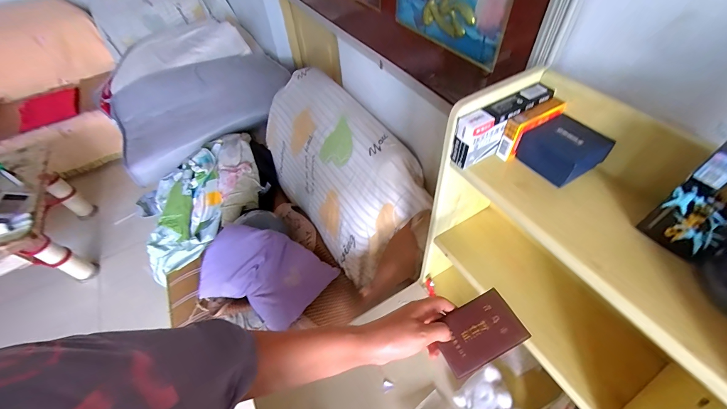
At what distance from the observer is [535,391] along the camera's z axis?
60.8 cm

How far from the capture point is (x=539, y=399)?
59.8 centimetres

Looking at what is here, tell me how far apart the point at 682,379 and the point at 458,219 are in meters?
0.361

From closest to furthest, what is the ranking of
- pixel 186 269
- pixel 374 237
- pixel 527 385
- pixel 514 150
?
pixel 514 150 → pixel 527 385 → pixel 374 237 → pixel 186 269

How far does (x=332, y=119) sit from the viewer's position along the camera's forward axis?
3.622 ft

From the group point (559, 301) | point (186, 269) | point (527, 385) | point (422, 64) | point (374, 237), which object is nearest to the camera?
point (559, 301)

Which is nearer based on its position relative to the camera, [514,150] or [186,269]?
[514,150]

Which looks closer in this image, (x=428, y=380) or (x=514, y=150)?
(x=514, y=150)

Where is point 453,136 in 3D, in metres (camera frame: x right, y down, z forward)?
(0.120, -0.091, 0.411)

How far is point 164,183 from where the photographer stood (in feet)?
5.247

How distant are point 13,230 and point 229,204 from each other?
41.61 inches

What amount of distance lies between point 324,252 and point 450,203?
0.719 m

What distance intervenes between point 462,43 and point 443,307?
0.510 metres

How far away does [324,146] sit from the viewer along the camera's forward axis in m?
1.071

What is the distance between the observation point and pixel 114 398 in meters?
0.214

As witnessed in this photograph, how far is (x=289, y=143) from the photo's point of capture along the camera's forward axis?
4.548 ft

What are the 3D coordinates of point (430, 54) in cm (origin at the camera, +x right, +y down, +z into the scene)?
(38.3, -86.0, 175.9)

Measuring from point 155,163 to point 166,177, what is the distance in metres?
0.088

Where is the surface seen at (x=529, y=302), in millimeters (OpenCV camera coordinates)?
(295, 174, 545)

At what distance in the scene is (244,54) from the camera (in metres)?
1.961

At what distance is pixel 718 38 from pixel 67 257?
98.92 inches

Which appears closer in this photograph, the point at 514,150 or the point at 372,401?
the point at 514,150

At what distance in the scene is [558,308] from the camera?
517mm
